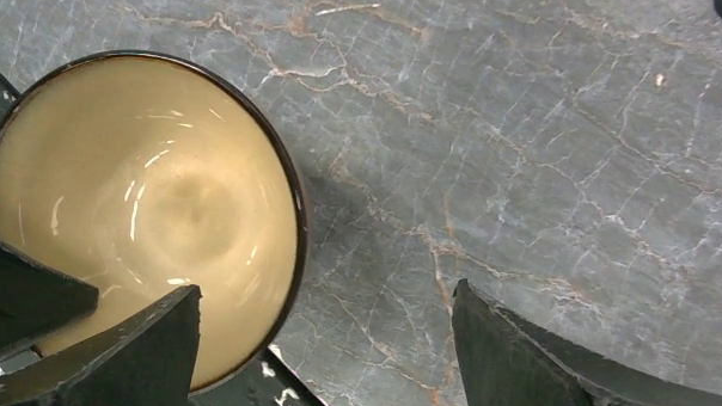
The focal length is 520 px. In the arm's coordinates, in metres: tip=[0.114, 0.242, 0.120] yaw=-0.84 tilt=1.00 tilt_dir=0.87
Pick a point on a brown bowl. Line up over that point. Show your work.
Brown bowl: pixel (141, 191)
Spot straight below the gripper: (372, 293)
Error right in the image ~ -0.098 m
Error up in the image ~ 0.045 m
Image right, in the arm's axes = (cos(yaw), sin(yaw)) = (cos(-0.84), sin(-0.84)) = (0.667, -0.745)
Image up, in the arm's axes = (-sin(yaw), cos(yaw)) = (0.745, 0.667)
Move = error right * image right + error up * image up = -0.098 * (0.667, -0.745) + 0.045 * (0.745, 0.667) = (-0.032, 0.103) m
New position = tip + move = (0.114, 0.242) + (-0.032, 0.103) = (0.082, 0.345) m
Distance to move = sqrt((-0.032)**2 + 0.103**2) = 0.108 m
Lined up before moving (within 0.02 m)? 0.108 >= 0.02, so no
